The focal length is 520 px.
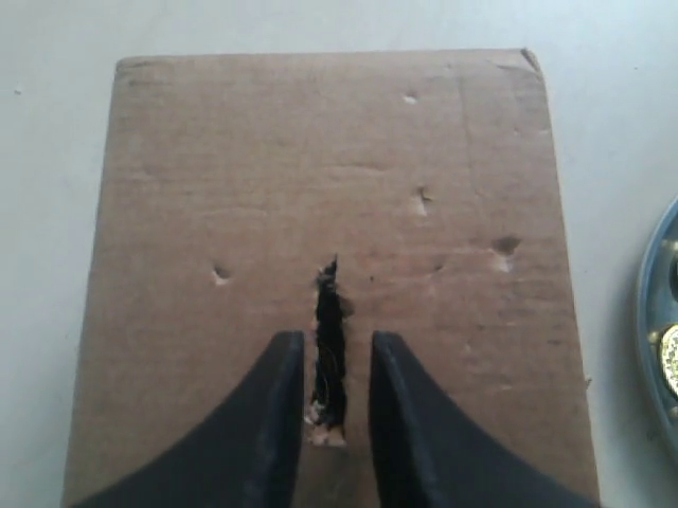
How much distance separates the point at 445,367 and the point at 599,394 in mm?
135

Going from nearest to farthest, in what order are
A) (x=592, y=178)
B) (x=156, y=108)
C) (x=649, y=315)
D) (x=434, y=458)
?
(x=434, y=458) → (x=156, y=108) → (x=649, y=315) → (x=592, y=178)

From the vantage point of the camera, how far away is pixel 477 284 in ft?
0.46

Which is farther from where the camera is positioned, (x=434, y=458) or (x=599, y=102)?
(x=599, y=102)

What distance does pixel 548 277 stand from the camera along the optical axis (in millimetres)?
140

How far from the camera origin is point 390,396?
90mm

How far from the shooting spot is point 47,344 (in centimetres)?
25.2

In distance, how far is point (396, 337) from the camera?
0.372 feet

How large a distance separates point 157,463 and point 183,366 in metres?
0.07

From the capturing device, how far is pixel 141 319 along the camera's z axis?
144 millimetres

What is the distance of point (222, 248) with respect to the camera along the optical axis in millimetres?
148

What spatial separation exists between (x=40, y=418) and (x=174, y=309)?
0.490 ft

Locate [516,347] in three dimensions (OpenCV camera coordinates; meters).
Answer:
(0.047, 0.030, 0.136)

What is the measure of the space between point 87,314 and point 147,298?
0.02 metres

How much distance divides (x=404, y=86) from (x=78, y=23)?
0.779ft

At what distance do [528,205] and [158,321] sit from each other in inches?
4.22

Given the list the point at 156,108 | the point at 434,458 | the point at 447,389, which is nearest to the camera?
the point at 434,458

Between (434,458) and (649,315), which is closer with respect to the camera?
(434,458)

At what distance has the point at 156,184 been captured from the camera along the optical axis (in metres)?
0.15

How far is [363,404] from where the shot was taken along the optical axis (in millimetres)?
134

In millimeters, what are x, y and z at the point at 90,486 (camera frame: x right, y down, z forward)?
(-62, 65, 133)

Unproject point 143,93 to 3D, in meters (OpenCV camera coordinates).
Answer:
(-0.060, -0.042, 0.163)
